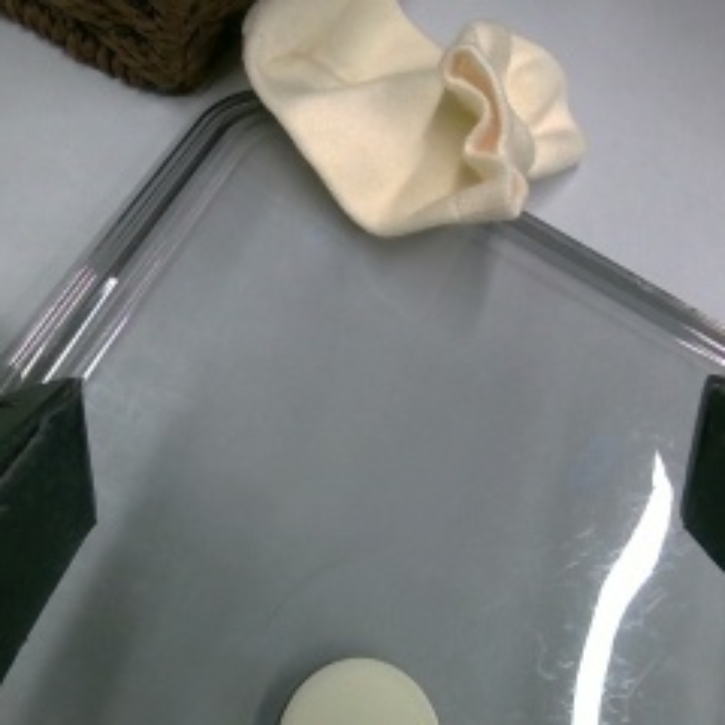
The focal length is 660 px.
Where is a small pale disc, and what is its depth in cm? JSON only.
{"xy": [360, 693], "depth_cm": 13.4}
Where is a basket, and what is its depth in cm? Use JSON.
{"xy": [152, 40], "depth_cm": 16.4}
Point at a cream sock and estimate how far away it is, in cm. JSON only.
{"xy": [427, 128], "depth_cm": 18.1}
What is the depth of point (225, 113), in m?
0.184
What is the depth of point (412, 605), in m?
0.148
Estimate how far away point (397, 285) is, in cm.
17.9
